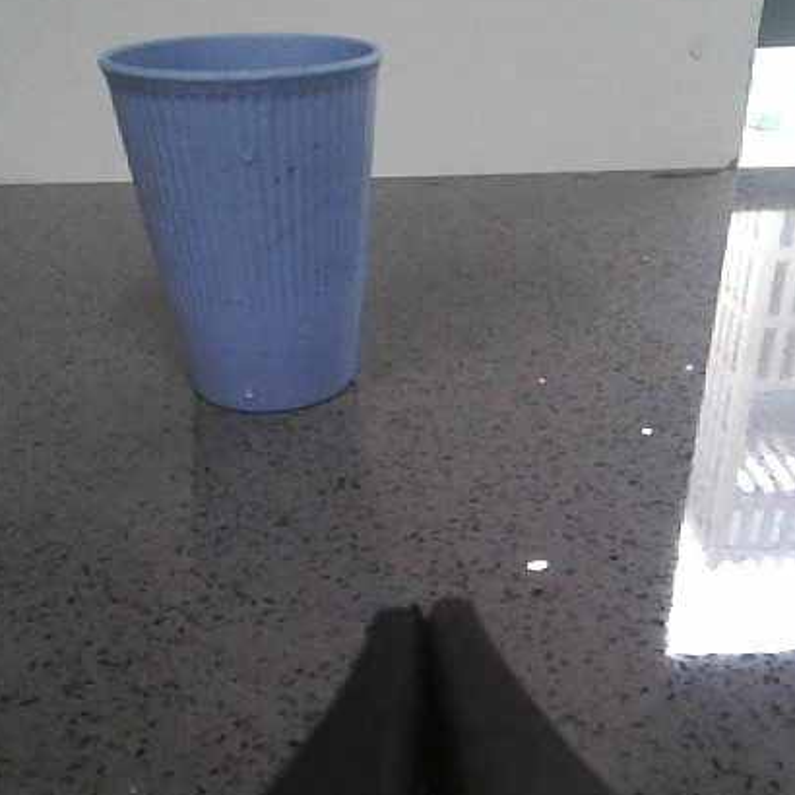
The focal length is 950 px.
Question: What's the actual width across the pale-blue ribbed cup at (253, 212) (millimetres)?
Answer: 66 millimetres

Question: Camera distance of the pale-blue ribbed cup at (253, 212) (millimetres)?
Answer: 261 millimetres

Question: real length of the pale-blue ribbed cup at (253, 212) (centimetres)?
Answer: 12.0 centimetres

